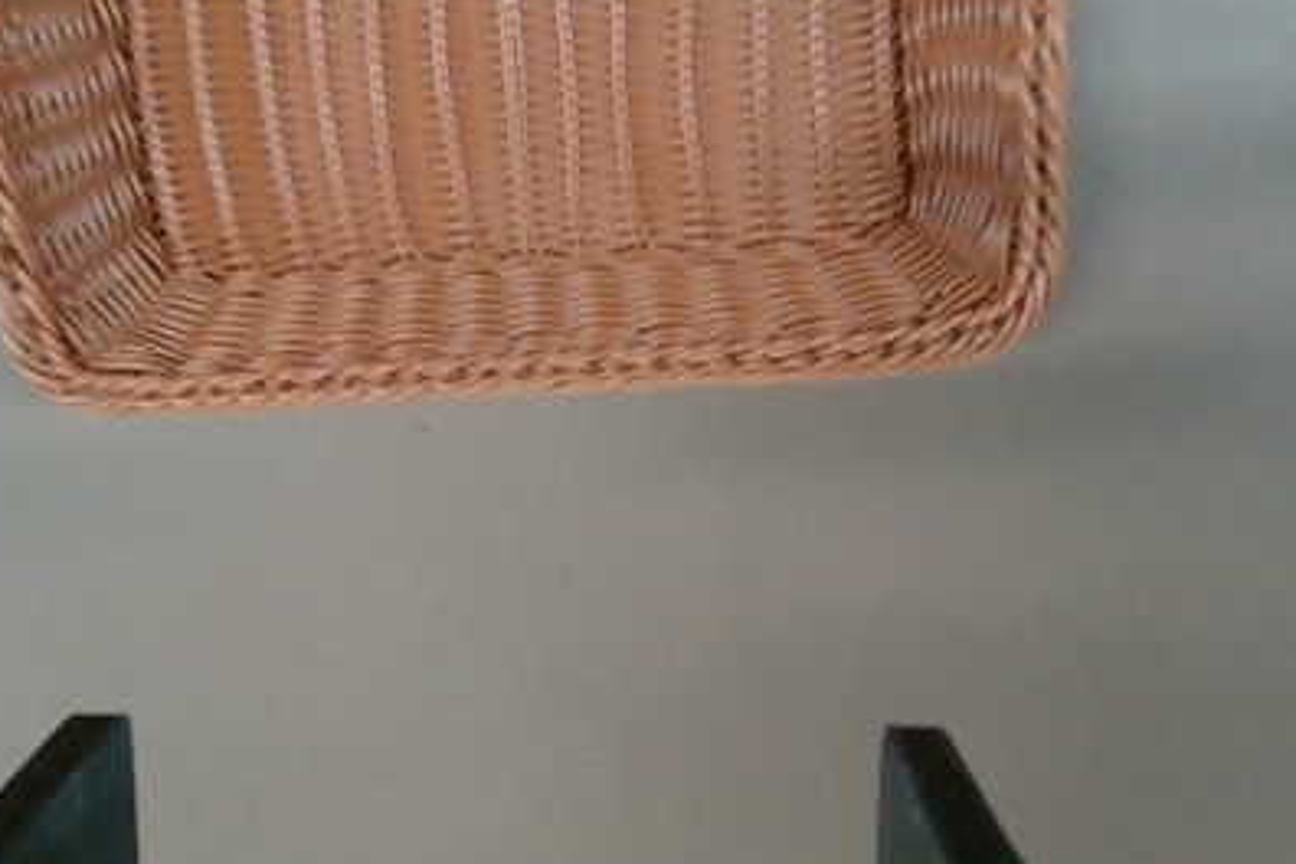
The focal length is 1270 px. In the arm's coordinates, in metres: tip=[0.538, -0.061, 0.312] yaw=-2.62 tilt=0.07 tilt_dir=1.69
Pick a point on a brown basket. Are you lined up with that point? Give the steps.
Brown basket: at (515, 378)
Going straight down, the gripper lands at: (580, 385)
Gap right in the image ≈ -0.021 m
Gap up in the image ≈ 0.003 m
Image right, in the arm's axes = (cos(yaw), sin(yaw)) = (cos(-2.62), sin(-2.62)) = (-0.867, -0.498)
Image up, in the arm's axes = (-sin(yaw), cos(yaw)) = (0.498, -0.867)
Move = gap right · image right + gap up · image up = -0.021 · (-0.867, -0.498) + 0.003 · (0.498, -0.867) = (0.020, 0.008) m
Goal = tip + move = (0.538, -0.061) + (0.020, 0.008) = (0.558, -0.053) m
Distance to move = √(0.020² + 0.008²) = 0.022 m
Lined up (within 0.02 m)? 0.022 ≥ 0.02, so no
